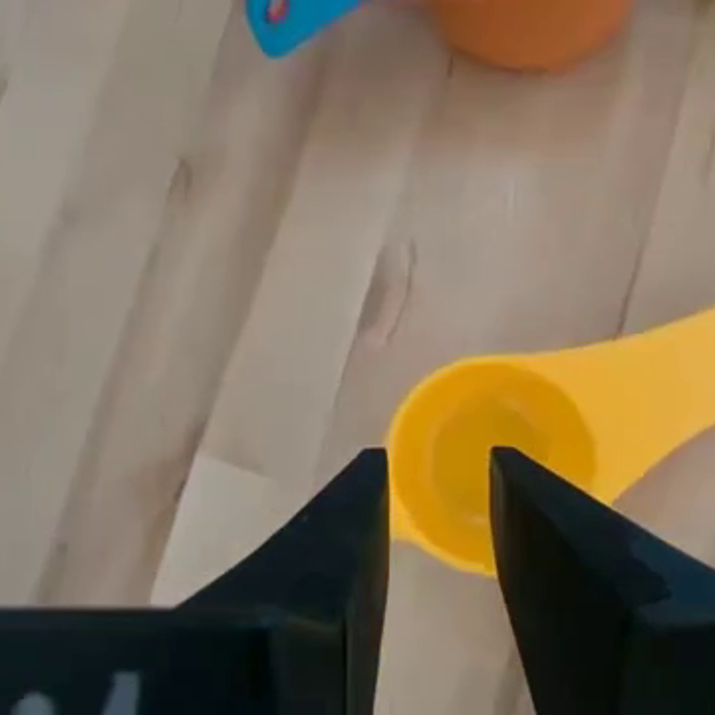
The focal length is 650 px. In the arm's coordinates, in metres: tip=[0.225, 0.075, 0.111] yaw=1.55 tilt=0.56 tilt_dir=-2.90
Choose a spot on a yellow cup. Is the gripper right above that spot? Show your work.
Yellow cup: at (449, 441)
Going straight down, the gripper lands at: (466, 476)
Offset right in the picture ≈ -0.005 m
Offset up in the picture ≈ 0.011 m
Picture right, in the arm's axes = (cos(yaw), sin(yaw)) = (cos(1.55), sin(1.55)) = (0.021, 1.000)
Picture up, in the arm's axes = (-sin(yaw), cos(yaw)) = (-1.000, 0.021)
Move = offset right * picture right + offset up * picture up = -0.005 * (0.021, 1.000) + 0.011 * (-1.000, 0.021) = (-0.011, -0.005) m
Goal = tip + move = (0.225, 0.075) + (-0.011, -0.005) = (0.214, 0.070) m
Length of the move = sqrt((-0.011)^2 + (-0.005)^2) = 0.012 m
Lined up (within 0.02 m)? 0.012 < 0.02, so yes
